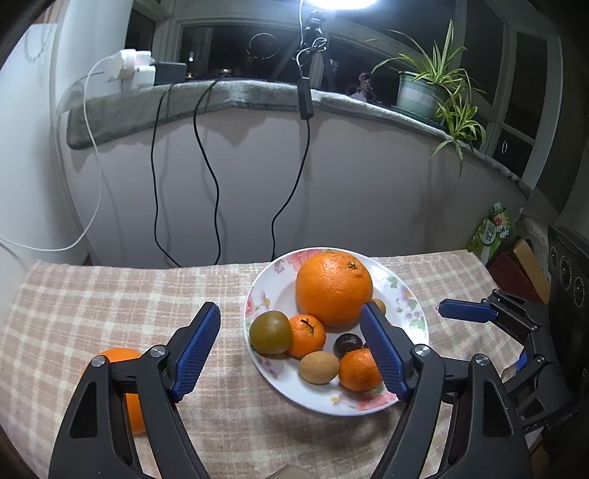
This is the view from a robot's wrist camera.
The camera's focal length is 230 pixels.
Would the potted plant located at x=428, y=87 need a longer hook than the green fruit located at x=271, y=333 to pull it in to the camera?
Answer:
yes
If something were placed exactly halfway between the potted plant and the green fruit located at x=271, y=333, would it appear to the left of the potted plant?
Answer:
yes
Suppose the image were accidentally flipped top-to-bottom. On which side of centre would the potted plant then be, right or left?
Answer:
right
Does reaching the potted plant with the camera take a longer move than reaching the green fruit located at x=271, y=333?
Answer:
yes
